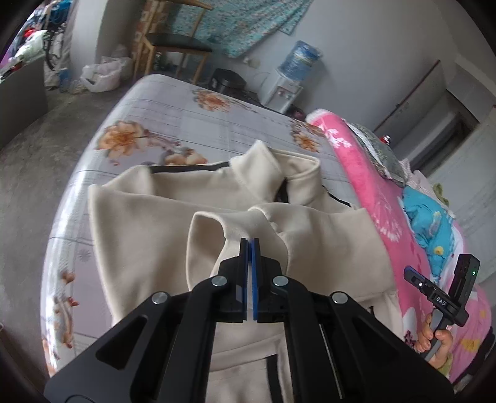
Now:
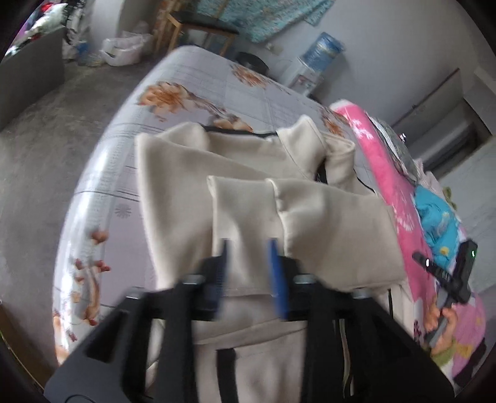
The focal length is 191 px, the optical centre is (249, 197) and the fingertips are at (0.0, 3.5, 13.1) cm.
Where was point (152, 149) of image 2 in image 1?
[101, 200]
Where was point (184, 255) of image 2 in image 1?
[129, 295]
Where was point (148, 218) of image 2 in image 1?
[101, 264]
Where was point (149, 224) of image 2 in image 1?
[101, 269]
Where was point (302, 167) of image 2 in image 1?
[257, 195]
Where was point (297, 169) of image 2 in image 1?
[252, 198]
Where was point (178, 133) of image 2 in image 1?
[124, 180]
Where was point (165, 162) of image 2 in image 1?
[112, 211]
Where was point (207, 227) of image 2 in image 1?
[151, 268]
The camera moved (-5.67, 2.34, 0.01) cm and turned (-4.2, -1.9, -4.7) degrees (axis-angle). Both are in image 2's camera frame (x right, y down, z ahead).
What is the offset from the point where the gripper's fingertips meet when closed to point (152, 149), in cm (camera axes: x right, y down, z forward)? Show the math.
In image 1: (101, 200)
Lens distortion: too large to triangulate
Depth: about 15.6 cm
Right of the camera: about -8.9 cm
Down from the camera: about -4.4 cm
From the fingertips = (right, down, depth) - fingertips = (-8.9, -4.4, 15.6) - (0.0, 3.5, 13.1) = (-8.9, -7.9, 2.5) cm
Is that point where the fingertips would close? no
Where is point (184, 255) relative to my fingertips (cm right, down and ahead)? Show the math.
In image 1: (129, 295)
Lens distortion: too large to triangulate
Depth: about 13.7 cm
Right of the camera: about -5.0 cm
Down from the camera: about 4.5 cm
From the fingertips = (right, down, depth) - fingertips = (-5.0, 4.5, 13.7) - (0.0, 3.5, 13.1) = (-5.0, 1.0, 0.6) cm
Is that point where the fingertips would close? maybe
